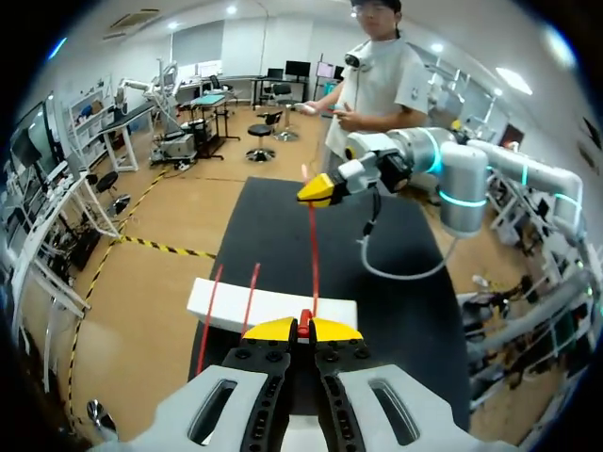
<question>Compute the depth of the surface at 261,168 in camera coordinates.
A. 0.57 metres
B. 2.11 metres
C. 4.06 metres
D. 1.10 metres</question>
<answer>B. 2.11 metres</answer>
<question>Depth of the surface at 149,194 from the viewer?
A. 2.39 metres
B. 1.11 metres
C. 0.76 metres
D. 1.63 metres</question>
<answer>D. 1.63 metres</answer>
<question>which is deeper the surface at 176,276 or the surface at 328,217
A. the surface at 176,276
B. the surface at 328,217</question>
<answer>A. the surface at 176,276</answer>
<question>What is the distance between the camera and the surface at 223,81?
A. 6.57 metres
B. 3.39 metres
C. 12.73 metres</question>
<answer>B. 3.39 metres</answer>
